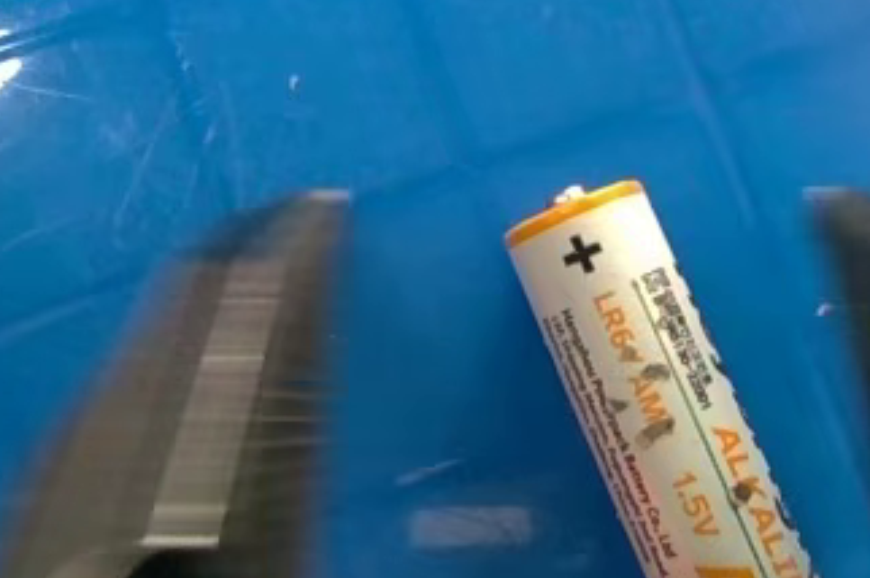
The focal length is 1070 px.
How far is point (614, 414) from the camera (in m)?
0.102
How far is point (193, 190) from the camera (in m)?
0.118
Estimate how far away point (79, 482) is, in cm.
6.6
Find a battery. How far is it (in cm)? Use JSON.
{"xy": [709, 522], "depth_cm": 10.0}
